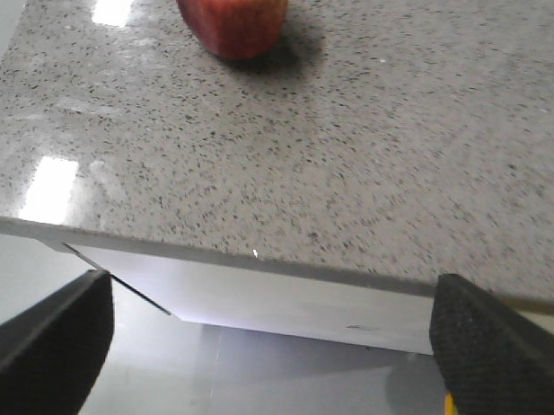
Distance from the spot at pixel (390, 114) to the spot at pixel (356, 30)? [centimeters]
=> 7.2
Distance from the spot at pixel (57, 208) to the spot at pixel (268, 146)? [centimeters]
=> 13.1
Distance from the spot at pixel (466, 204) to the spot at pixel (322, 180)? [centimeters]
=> 9.4
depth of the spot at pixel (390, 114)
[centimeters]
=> 30.0
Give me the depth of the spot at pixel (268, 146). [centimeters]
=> 28.1
